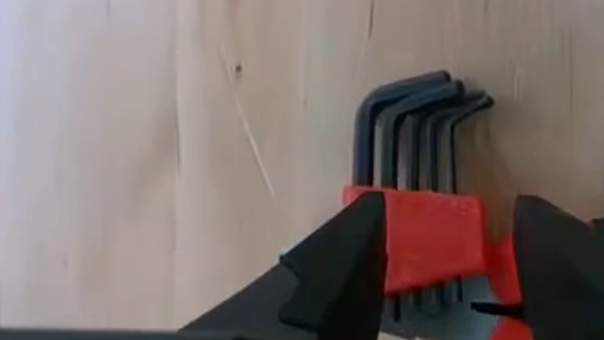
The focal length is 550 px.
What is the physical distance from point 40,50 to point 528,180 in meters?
0.177

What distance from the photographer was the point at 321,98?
16.0 centimetres

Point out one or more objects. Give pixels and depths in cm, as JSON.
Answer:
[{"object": "red holder", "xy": [420, 234], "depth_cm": 12.8}]

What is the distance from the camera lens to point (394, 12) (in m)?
0.145

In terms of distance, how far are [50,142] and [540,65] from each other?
0.175 metres

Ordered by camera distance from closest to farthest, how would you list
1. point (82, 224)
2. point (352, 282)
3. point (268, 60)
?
point (352, 282)
point (268, 60)
point (82, 224)

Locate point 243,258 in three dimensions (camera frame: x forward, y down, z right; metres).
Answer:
(0.183, 0.028, -0.018)

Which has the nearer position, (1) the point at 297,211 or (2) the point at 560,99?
(2) the point at 560,99

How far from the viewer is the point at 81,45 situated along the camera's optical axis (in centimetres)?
20.4

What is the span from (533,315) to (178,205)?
5.12 inches

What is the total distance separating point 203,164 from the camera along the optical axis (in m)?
0.186

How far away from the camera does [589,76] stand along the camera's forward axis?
12.2 centimetres

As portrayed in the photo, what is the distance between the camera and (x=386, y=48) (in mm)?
148

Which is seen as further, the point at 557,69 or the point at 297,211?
the point at 297,211

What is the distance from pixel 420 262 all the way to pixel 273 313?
71 millimetres

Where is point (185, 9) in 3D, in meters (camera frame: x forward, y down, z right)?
(0.180, -0.051, -0.036)

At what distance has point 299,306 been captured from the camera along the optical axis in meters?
0.065

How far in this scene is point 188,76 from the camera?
0.601 ft
